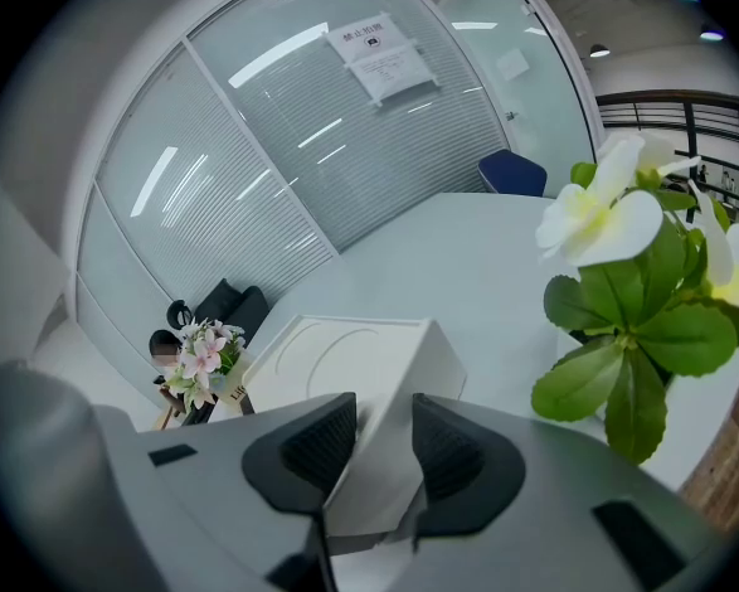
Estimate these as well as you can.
Operator: How far off is the surface at (407, 140) from whoever took this picture?
A) 36.8 cm
B) 18.6 cm
C) 9.5 cm
D) 72.5 cm
Robot: D) 72.5 cm
Operator: Which has the larger depth value, the surface at (554, 263) or the surface at (388, 349)?
A) the surface at (388, 349)
B) the surface at (554, 263)
Robot: B) the surface at (554, 263)
Operator: Please report the distance between the lens and the surface at (231, 160).
A) 68.0 cm
B) 260.7 cm
C) 133.1 cm
Robot: A) 68.0 cm
Operator: What's the length of the vector from the surface at (292, 324) to the surface at (231, 160)?
A) 579.1 cm
B) 316.7 cm
C) 94.7 cm
D) 173.2 cm
Robot: C) 94.7 cm
Operator: Depth of the surface at (292, 324) from the viewer?
A) 28.0 cm
B) 15.5 cm
C) 8.5 cm
D) 4.7 cm
Robot: A) 28.0 cm
Operator: whether the surface at (368, 349) is farther from the viewer than the surface at (304, 352)
A) No
B) Yes
Robot: A) No
Operator: Estimate the real-world distance between the surface at (388, 349) and the surface at (368, 349). (in centimetres)
Robot: 2.1 cm
